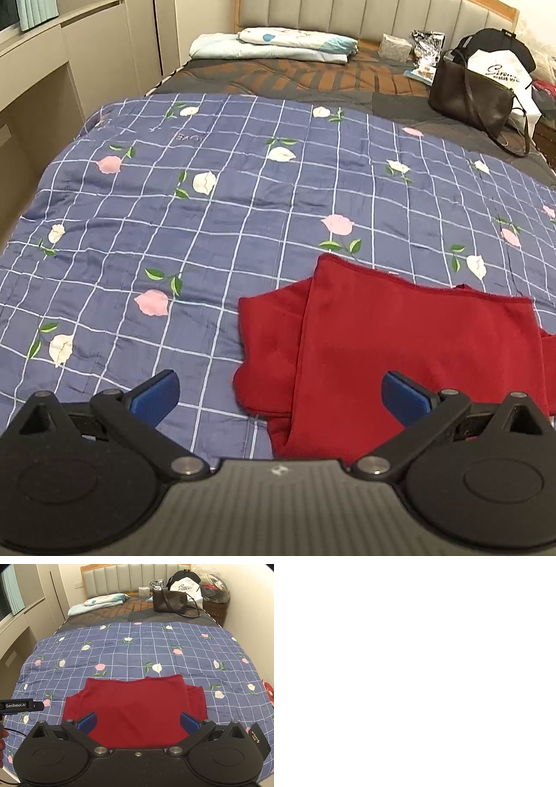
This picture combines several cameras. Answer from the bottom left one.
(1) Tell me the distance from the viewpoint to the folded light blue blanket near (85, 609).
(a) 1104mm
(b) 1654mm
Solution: a
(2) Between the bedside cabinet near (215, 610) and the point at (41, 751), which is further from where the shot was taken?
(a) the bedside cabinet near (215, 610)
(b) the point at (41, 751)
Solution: a
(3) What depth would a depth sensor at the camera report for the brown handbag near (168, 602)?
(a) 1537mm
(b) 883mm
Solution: b
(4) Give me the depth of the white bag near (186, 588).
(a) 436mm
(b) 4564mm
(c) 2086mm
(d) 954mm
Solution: d
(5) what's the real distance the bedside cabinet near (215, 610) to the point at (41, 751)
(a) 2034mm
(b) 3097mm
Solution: a
